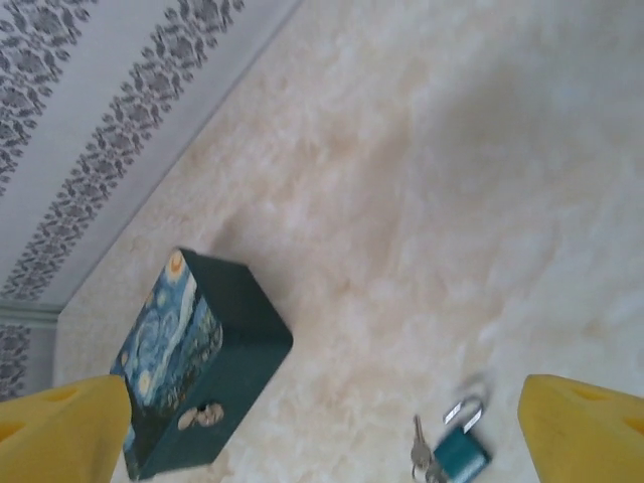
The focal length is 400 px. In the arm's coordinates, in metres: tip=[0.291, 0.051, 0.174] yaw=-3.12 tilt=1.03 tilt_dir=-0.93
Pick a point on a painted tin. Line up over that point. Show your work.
Painted tin: at (201, 367)
Where the gripper would land: (544, 384)
Offset right in the picture ≈ -0.214 m
Offset up in the picture ≈ 0.012 m
Picture right, in the arm's axes = (cos(yaw), sin(yaw)) = (cos(-3.12), sin(-3.12)) = (-1.000, -0.022)
Picture up, in the arm's axes = (-sin(yaw), cos(yaw)) = (0.022, -1.000)
Move = offset right × picture right + offset up × picture up = -0.214 × (-1.000, -0.022) + 0.012 × (0.022, -1.000) = (0.214, -0.007) m
Goal = tip + move = (0.291, 0.051) + (0.214, -0.007) = (0.505, 0.044) m
Length of the move = √(0.214² + (-0.007)²) = 0.214 m
Lined up already (within 0.02 m)? 0.214 ≥ 0.02, so no
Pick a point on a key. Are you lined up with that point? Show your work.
Key: at (420, 453)
Where the gripper would land: (544, 384)
Offset right in the picture ≈ -0.078 m
Offset up in the picture ≈ -0.041 m
Picture right, in the arm's axes = (cos(yaw), sin(yaw)) = (cos(-3.12), sin(-3.12)) = (-1.000, -0.022)
Picture up, in the arm's axes = (-sin(yaw), cos(yaw)) = (0.022, -1.000)
Move = offset right × picture right + offset up × picture up = -0.078 × (-1.000, -0.022) + (-0.041) × (0.022, -1.000) = (0.077, 0.043) m
Goal = tip + move = (0.291, 0.051) + (0.077, 0.043) = (0.368, 0.094) m
Length of the move = √(0.077² + 0.043²) = 0.088 m
Lined up (within 0.02 m)? 0.088 ≥ 0.02, so no
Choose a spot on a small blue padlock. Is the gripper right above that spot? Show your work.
Small blue padlock: at (461, 455)
Where the gripper would land: (544, 384)
Offset right in the picture ≈ -0.047 m
Offset up in the picture ≈ -0.038 m
Picture right, in the arm's axes = (cos(yaw), sin(yaw)) = (cos(-3.12), sin(-3.12)) = (-1.000, -0.022)
Picture up, in the arm's axes = (-sin(yaw), cos(yaw)) = (0.022, -1.000)
Move = offset right × picture right + offset up × picture up = -0.047 × (-1.000, -0.022) + (-0.038) × (0.022, -1.000) = (0.046, 0.039) m
Goal = tip + move = (0.291, 0.051) + (0.046, 0.039) = (0.337, 0.090) m
Length of the move = √(0.046² + 0.039²) = 0.060 m
Lined up (within 0.02 m)? 0.060 ≥ 0.02, so no
